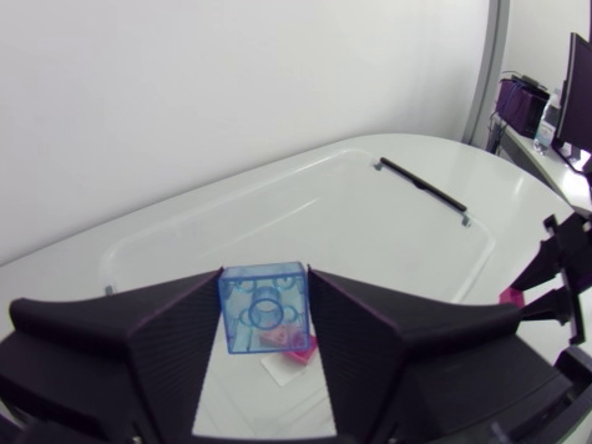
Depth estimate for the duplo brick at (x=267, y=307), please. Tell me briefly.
The duplo brick at (x=267, y=307) sits 10.0 centimetres from the camera.
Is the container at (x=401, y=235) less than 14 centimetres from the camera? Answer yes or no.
No.
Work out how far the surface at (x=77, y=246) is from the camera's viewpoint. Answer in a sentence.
The distance from the camera to the surface at (x=77, y=246) is 39.1 centimetres.
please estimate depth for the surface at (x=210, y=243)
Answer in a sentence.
Measured from the camera, the surface at (x=210, y=243) is 23.3 centimetres away.
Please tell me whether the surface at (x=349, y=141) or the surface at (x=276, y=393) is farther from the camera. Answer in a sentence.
Comparing how far the surface at (x=349, y=141) and the surface at (x=276, y=393) are from the camera, the farther is the surface at (x=349, y=141).
